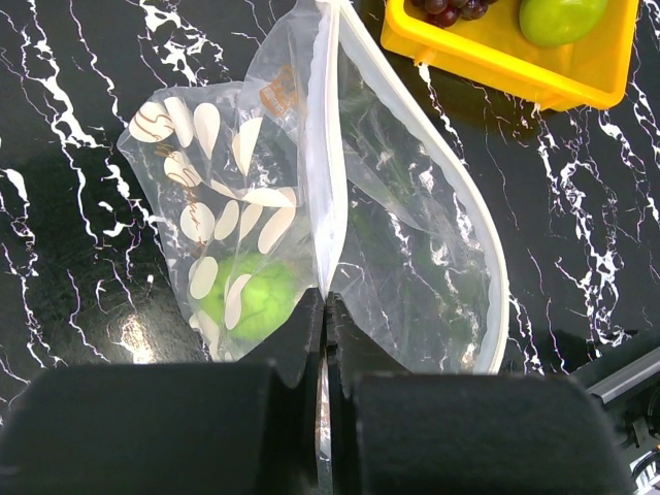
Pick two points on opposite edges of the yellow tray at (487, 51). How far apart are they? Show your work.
Actual size ≈ 21.4 cm
Opposite edges: (406, 55), (629, 55)
Size in the image = 629 - 406 = 223 px
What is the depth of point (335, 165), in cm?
14.4
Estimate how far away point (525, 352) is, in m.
0.424
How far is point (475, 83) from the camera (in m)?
0.413
